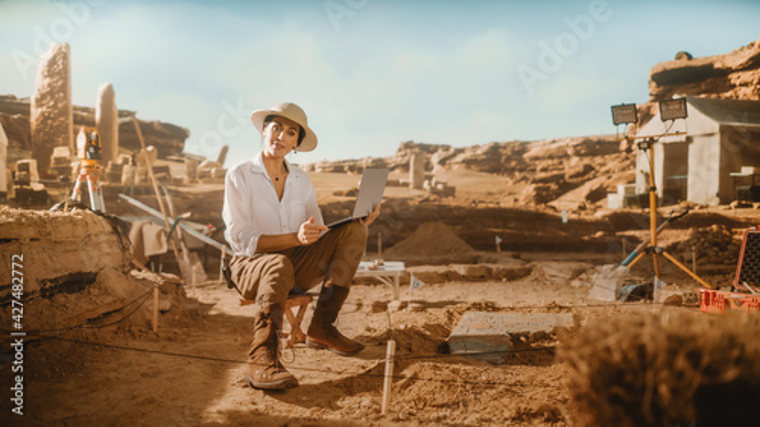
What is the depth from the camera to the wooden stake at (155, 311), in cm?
370.8
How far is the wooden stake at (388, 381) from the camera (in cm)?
220.7
